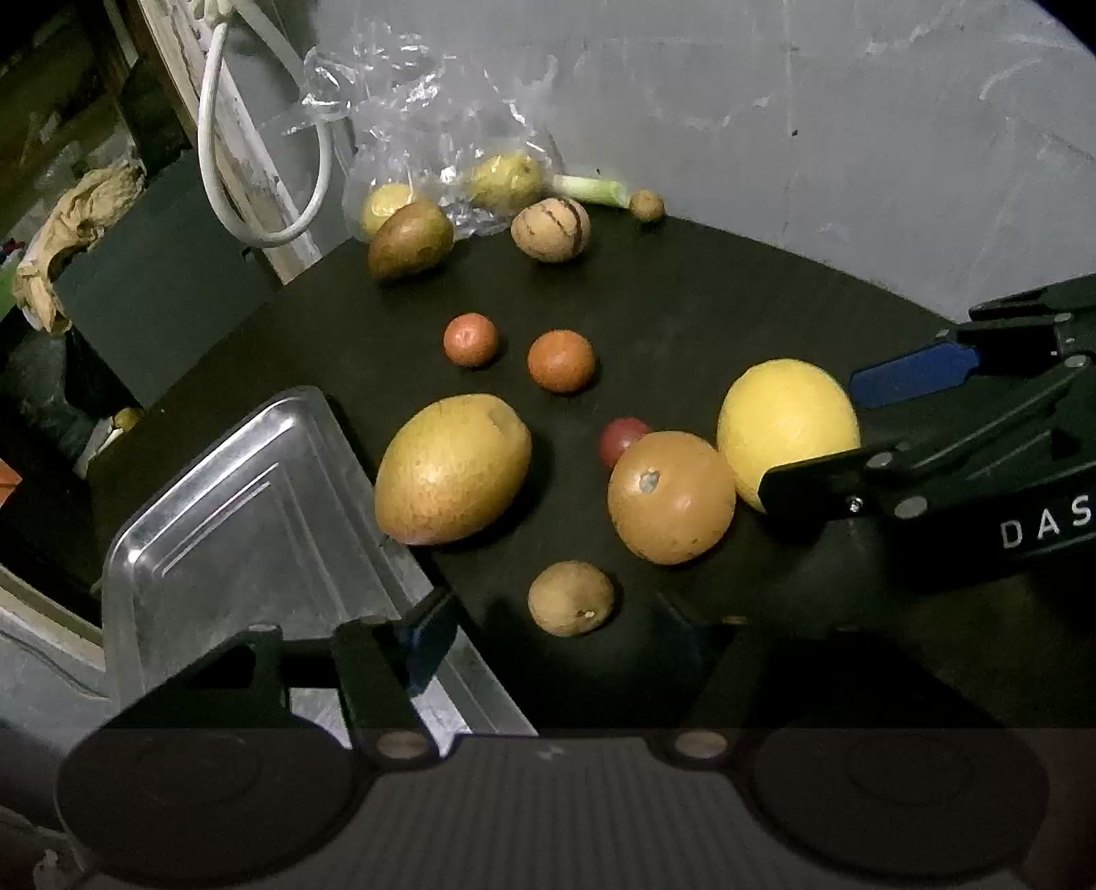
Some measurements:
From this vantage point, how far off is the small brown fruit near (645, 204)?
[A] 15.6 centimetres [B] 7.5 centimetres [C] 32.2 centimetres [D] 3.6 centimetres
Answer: C
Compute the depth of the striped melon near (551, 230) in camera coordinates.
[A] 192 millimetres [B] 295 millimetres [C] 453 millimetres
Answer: B
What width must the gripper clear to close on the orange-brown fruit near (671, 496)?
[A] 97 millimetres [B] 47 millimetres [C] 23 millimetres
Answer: B
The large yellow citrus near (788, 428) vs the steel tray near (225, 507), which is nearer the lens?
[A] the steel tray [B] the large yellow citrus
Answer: B
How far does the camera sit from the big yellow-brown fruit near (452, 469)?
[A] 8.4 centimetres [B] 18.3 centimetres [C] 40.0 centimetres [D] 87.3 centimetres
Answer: B
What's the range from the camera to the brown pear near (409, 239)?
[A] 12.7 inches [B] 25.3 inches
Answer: A
